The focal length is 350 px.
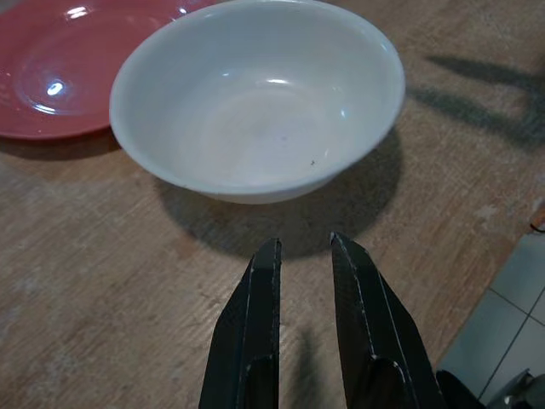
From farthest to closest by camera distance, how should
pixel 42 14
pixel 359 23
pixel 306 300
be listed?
1. pixel 42 14
2. pixel 359 23
3. pixel 306 300

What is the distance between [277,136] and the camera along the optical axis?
0.23m

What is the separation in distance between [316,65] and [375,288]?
0.19m

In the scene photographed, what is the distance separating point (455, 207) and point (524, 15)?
203mm

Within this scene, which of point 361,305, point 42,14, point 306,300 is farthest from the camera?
point 42,14

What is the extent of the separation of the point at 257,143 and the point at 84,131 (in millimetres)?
111

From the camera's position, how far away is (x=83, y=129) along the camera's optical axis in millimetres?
226

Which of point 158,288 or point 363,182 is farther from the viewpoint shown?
point 363,182

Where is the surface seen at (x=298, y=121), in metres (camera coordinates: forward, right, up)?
(0.234, 0.013, 0.053)

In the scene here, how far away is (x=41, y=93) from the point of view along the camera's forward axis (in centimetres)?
27.0

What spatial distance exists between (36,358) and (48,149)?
0.14m

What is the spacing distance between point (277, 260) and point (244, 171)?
12.9 cm

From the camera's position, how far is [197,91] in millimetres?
234

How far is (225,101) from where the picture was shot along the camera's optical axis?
0.794 ft

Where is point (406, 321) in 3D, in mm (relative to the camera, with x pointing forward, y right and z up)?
(73, 27, -25)

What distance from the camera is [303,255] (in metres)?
0.18

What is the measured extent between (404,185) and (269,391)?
6.37 inches

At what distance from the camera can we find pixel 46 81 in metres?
0.28

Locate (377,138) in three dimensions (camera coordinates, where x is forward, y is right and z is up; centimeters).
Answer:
(16.1, 4.5, 2.9)

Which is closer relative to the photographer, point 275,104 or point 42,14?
point 275,104

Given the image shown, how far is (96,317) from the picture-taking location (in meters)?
0.17

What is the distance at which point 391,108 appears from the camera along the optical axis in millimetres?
173

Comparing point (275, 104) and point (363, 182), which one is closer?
point (363, 182)
